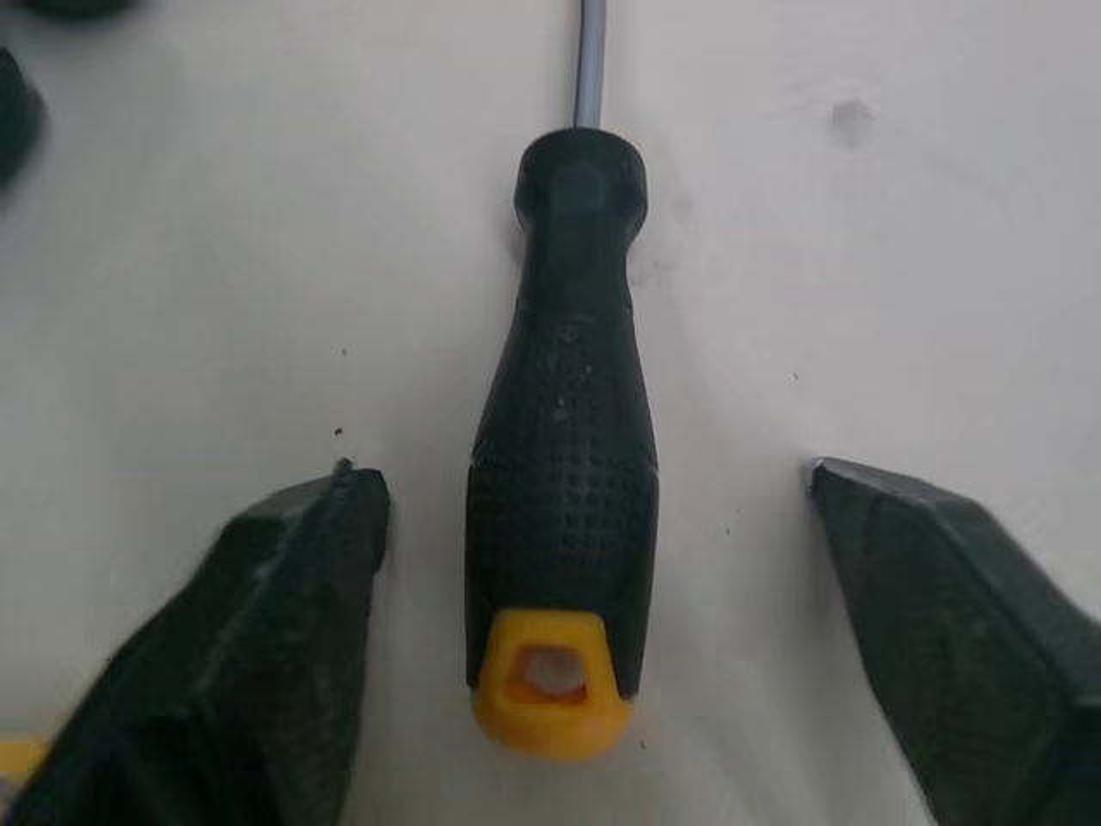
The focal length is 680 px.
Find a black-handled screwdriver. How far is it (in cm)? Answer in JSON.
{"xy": [563, 465], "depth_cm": 8.0}
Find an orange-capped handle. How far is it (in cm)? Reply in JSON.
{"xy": [578, 723], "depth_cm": 7.5}
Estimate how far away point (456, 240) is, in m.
0.11
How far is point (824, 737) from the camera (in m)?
0.09
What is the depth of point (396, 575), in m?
0.10
